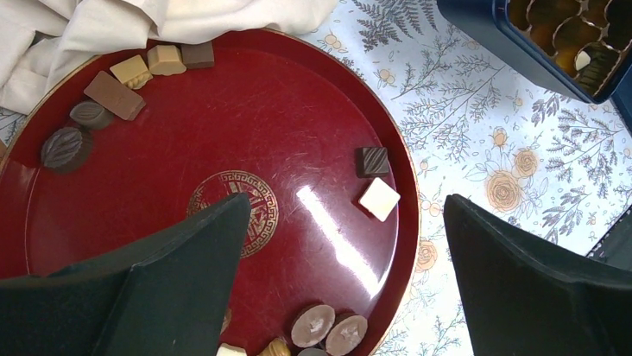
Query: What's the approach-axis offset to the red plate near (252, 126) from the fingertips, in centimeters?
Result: It's 13.3 cm.
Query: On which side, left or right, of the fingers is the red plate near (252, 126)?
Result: Left.
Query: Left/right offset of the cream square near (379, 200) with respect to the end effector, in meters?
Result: 0.024 m right.
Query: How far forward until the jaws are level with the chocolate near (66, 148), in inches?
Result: Something like 3.4 in.
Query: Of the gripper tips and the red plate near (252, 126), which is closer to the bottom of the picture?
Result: The gripper tips are nearer the bottom of the picture than the red plate near (252, 126).
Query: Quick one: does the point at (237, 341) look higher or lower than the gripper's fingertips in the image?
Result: In the image, the point at (237, 341) appears lower than the gripper's fingertips.
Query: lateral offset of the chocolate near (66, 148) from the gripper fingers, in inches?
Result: About 7.8 in left.
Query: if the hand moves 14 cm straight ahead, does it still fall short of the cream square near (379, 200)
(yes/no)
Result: No.
